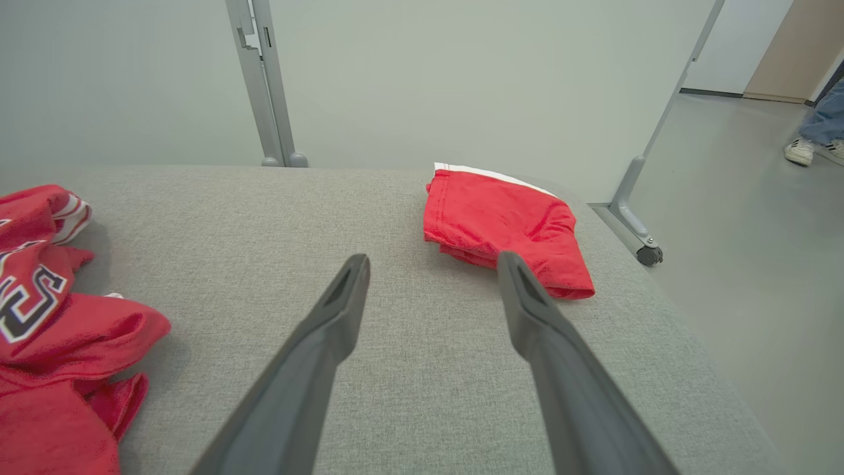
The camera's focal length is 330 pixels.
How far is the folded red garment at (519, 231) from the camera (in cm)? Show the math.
True size ≈ 15.3 cm
Opposite edges: (426, 194), (581, 256)
Size in pixels = sqrt((581 - 426)^2 + (256 - 194)^2) = 167 px
Depth = focal length * true size / size in pixels = 330 * 15.3 / 167 = 30.2 cm
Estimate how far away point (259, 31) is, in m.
0.596
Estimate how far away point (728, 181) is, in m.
1.533
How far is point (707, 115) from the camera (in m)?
2.396
